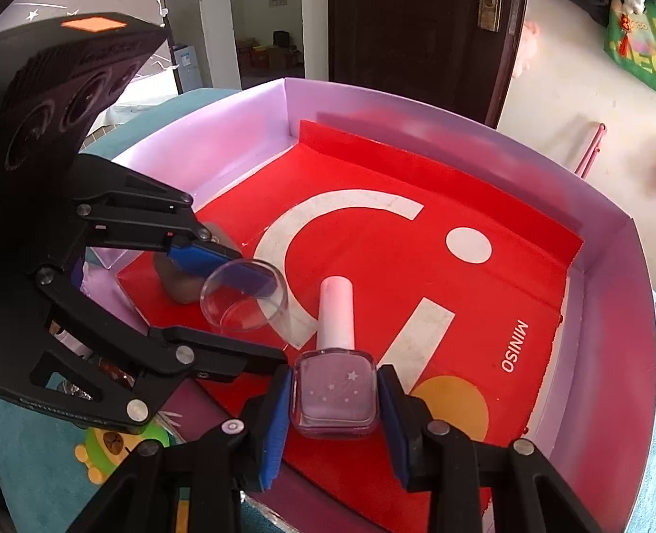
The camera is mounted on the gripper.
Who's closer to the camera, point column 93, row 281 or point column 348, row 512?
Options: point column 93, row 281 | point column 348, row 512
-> point column 348, row 512
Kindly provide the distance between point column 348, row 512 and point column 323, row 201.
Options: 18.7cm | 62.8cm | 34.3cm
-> 18.7cm
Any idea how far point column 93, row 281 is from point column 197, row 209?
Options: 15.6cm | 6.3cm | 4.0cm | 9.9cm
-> 9.9cm
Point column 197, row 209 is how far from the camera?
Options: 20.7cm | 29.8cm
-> 20.7cm
